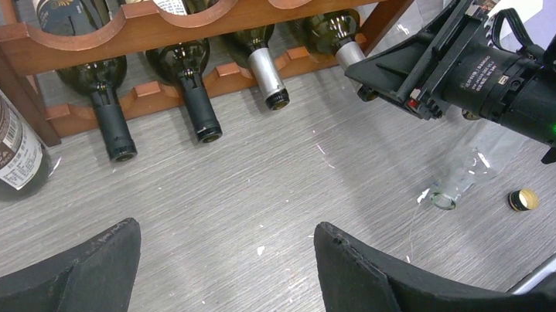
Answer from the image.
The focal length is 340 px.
Looking down the gripper's axis, the fingertips are behind the rack at pixel (16, 52) by 14.5 cm.
The distance from the fingertips to the scalloped rail at pixel (144, 28) is 19.6 cm.
Right now, the green wine bottle at pixel (178, 61) is 26.7 cm from the gripper tips.
From the hand's current position, the rack at pixel (16, 52) is to the left.
